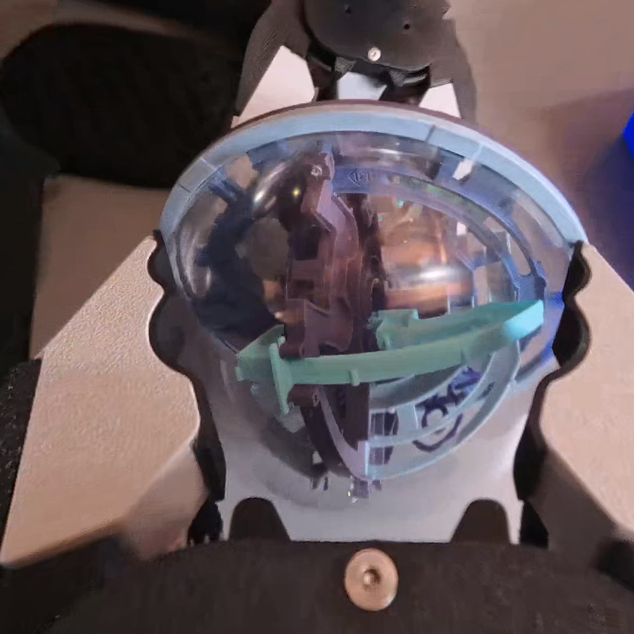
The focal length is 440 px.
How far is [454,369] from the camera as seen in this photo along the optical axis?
0.137 metres

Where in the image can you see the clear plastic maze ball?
(369,311)

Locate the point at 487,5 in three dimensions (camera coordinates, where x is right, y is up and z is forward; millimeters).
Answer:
(147, 266, 334)

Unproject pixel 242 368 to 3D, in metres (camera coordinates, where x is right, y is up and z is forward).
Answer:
(-0.021, -0.014, 0.141)

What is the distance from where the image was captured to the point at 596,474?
63 mm

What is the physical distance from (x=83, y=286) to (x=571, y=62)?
1.273 ft

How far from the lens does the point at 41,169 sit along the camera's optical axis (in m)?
0.304

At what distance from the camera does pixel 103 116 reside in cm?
31.0

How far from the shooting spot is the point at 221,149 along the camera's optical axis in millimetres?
125

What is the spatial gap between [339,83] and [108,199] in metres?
0.181

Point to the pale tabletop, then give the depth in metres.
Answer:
(549,58), 0.311 metres

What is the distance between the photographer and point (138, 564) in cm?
7.0

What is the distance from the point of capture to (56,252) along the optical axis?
1.000 ft

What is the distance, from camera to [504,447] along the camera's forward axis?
0.782ft
